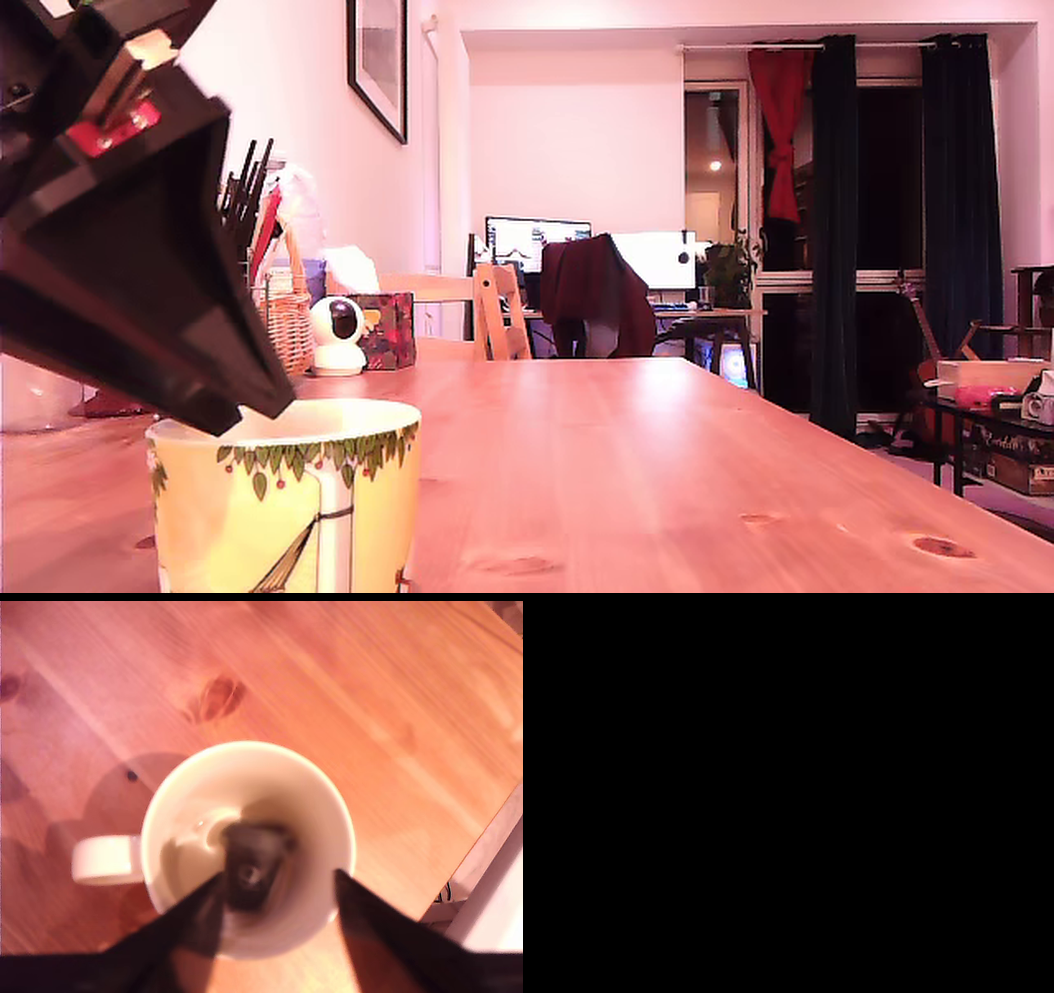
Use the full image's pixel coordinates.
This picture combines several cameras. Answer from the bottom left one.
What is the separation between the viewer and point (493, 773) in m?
0.27

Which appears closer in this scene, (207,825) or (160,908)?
(160,908)

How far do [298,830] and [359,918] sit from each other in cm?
8.7

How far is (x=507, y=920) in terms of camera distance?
0.24 metres

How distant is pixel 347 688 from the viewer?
10.38 inches

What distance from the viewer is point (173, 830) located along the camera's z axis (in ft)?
0.49

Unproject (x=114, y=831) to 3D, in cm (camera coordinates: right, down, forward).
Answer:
(-8.2, 1.7, 20.4)

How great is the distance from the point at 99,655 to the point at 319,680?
0.472ft

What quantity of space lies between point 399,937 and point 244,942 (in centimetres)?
6.9

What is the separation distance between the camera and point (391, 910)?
0.10 meters

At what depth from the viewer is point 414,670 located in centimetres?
28.1

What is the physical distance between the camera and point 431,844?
0.24m

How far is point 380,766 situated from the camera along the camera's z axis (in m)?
0.25

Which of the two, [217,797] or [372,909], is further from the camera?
[217,797]

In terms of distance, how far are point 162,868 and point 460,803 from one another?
21.4 cm

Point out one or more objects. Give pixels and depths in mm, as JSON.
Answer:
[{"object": "coffee capsule", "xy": [251, 866], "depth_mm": 178}]

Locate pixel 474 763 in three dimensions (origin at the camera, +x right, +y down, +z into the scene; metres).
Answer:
(0.153, -0.026, 0.270)

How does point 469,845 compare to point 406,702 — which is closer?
point 469,845
